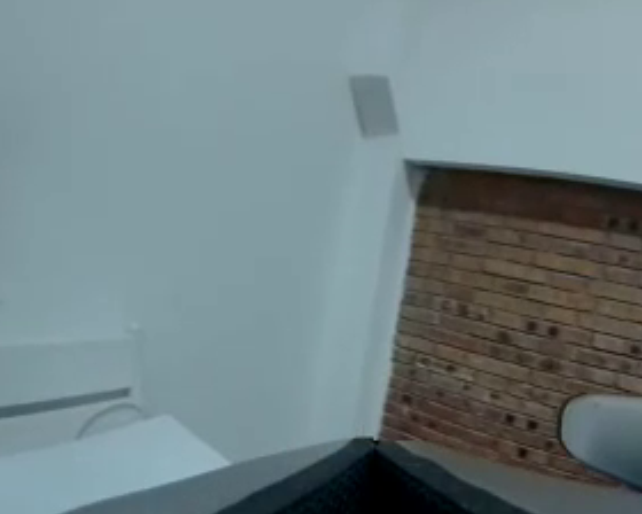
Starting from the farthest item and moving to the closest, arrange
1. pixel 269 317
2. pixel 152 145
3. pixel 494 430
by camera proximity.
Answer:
pixel 494 430
pixel 269 317
pixel 152 145

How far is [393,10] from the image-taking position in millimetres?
1009

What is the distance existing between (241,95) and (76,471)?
786mm

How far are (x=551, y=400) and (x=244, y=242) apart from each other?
111.6cm

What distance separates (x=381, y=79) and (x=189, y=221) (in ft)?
2.405

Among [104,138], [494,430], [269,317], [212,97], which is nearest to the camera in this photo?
[104,138]

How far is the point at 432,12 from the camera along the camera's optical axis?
1.105 m

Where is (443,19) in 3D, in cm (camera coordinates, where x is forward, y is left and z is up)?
(108.2, -42.4, 87.8)

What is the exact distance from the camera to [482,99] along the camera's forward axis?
39.90 inches

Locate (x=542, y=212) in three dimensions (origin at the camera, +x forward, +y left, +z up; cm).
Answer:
(103.9, -75.2, 16.1)

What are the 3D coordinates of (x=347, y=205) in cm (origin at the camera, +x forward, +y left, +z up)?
(119.2, -9.0, 18.0)

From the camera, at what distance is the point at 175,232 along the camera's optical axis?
69.3 centimetres

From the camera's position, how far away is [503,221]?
1.115 meters

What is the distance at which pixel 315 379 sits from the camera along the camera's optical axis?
1206 millimetres

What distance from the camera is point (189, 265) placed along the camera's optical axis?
28.79 inches

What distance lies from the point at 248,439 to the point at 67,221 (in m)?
0.762

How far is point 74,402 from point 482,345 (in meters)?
1.185

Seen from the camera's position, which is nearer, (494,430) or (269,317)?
(269,317)

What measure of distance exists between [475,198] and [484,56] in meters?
0.503

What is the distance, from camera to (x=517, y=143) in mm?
955

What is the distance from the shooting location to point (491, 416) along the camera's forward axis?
42.95 inches

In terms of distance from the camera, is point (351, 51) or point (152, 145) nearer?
point (152, 145)

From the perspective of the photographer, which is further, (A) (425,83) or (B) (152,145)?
(A) (425,83)
